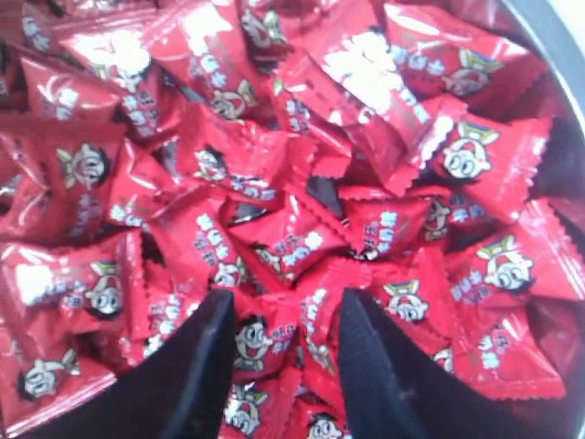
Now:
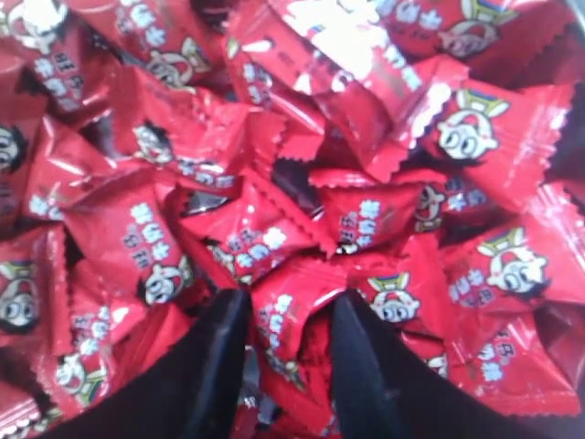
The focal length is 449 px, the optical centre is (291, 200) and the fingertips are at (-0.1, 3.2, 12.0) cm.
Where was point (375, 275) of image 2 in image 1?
[390, 282]
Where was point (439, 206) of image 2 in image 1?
[445, 218]
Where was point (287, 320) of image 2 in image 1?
[321, 310]
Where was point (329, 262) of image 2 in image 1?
[357, 261]
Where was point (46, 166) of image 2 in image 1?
[125, 182]
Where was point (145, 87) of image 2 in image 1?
[207, 119]
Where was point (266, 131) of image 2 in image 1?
[302, 152]
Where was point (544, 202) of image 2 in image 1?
[531, 215]
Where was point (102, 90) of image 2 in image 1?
[173, 120]
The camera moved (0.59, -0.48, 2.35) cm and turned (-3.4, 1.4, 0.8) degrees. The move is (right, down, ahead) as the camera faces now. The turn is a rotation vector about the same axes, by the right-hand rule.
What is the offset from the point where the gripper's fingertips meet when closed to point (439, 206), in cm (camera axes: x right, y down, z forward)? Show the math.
In image 1: (445, 218)
Lens distortion: small
With the camera's turn undone = (445, 218) rotated by (3.4, -1.4, -0.8) degrees = (433, 189)
Parallax in y = 189 - 206 = -17 px
Pixels from centre = 189 - 200 = -11 px
Depth = (focal length * move down - pixels from centre * move ahead) / parallax = (449 * (-0.48) - (-11) * 2.35) / (-17) = (-215.52 - (-25.85)) / (-17) = -189.67 / (-17) = 11.2 cm
Right of the camera = (x - centre x) * depth / focal length = (439 - 291) * 11.2 / 449 = 3.7 cm
Down from the camera = (y - centre y) * depth / focal length = (206 - 200) * 11.2 / 449 = 0.1 cm
From the fingertips = (right, down, depth) - fingertips = (3.7, 0.1, 11.2) - (-0.1, 3.2, 12.0) = (3.8, -3.1, -0.8) cm
If I closed now, would that point be between the fingertips? no
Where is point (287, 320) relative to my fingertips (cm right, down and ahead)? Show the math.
In image 1: (321, 310)
Lens distortion: small
With the camera's turn undone = (321, 310) rotated by (3.4, -1.4, -0.8) degrees = (311, 282)
Parallax in y = 282 - 320 = -38 px
Pixels from centre = 282 - 200 = 82 px
Depth = (focal length * move down - pixels from centre * move ahead) / parallax = (449 * (-0.48) - 82 * 2.35) / (-38) = (-215.52 - 192.7) / (-38) = -408.22 / (-38) = 10.7 cm
Right of the camera = (x - centre x) * depth / focal length = (287 - 291) * 10.7 / 449 = -0.1 cm
Down from the camera = (y - centre y) * depth / focal length = (320 - 200) * 10.7 / 449 = 2.9 cm
From the fingertips = (right, down, depth) - fingertips = (-0.1, 2.9, 10.7) - (-0.1, 3.2, 12.0) = (0.0, -0.3, -1.3) cm
If I closed now, would that point be between the fingertips? yes
